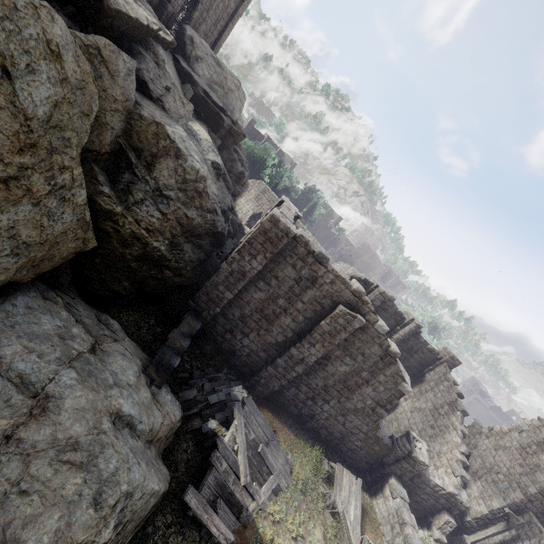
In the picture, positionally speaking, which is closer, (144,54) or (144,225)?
(144,225)

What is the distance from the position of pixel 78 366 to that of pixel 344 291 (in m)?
9.80

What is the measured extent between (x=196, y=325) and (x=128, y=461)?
647 centimetres

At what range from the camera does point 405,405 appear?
23.2m

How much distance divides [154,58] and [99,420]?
1449cm

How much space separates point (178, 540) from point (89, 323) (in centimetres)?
660

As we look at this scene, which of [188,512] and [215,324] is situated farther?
[215,324]

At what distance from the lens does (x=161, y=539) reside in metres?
7.06

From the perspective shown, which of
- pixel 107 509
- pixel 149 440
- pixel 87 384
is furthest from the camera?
pixel 149 440

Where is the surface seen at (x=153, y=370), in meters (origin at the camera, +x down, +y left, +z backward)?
(3.26, 3.93, -9.02)

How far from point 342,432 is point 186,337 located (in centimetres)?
1040

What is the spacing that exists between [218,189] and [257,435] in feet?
39.0

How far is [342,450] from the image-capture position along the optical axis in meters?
15.6

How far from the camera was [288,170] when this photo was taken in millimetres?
49125

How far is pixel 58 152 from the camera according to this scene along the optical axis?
6.77m

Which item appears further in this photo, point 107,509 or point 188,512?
point 188,512

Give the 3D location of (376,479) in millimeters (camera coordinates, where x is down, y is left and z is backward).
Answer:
(11897, -5961, -15570)

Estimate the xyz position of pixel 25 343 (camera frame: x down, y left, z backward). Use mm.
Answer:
(1726, 5933, -6535)

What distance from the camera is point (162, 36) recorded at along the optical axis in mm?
12672

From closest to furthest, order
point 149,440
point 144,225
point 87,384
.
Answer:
point 87,384 < point 149,440 < point 144,225

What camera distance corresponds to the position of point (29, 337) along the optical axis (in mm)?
6691

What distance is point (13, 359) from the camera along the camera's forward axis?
6.17 metres

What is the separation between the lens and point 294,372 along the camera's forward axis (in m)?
13.5
